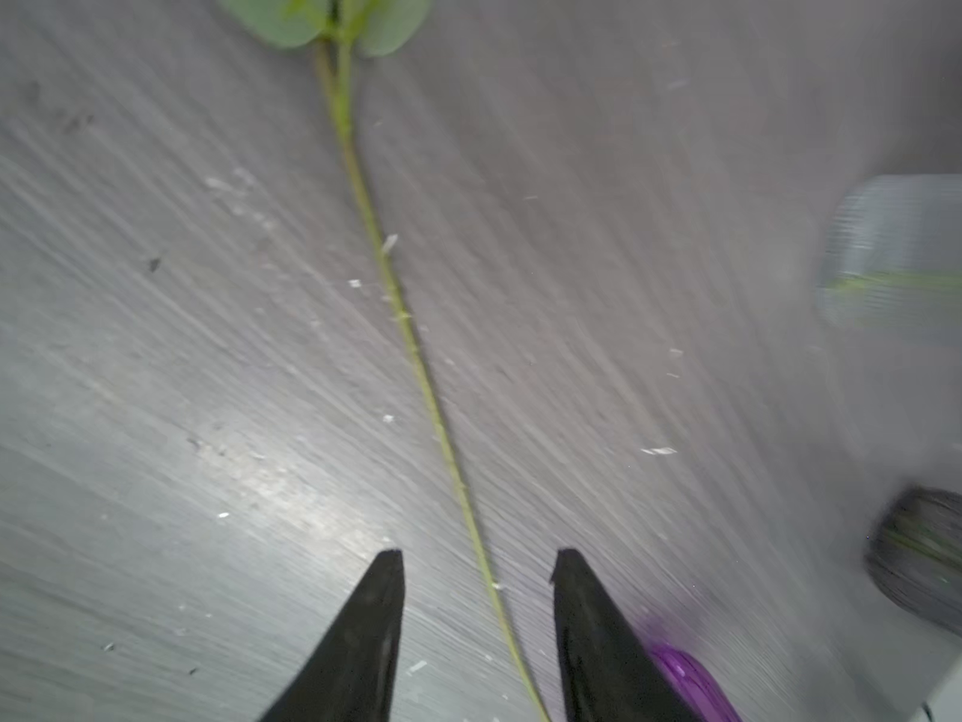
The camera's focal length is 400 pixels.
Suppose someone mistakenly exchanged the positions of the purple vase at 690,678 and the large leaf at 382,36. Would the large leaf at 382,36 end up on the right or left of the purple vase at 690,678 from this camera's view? right
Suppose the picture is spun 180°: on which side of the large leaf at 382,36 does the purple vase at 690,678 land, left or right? left
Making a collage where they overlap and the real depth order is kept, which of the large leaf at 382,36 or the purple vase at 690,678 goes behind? the purple vase
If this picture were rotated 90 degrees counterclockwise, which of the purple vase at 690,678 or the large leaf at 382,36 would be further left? the large leaf
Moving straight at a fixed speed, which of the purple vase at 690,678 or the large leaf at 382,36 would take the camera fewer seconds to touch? the large leaf
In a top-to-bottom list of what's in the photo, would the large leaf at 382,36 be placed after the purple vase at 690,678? no
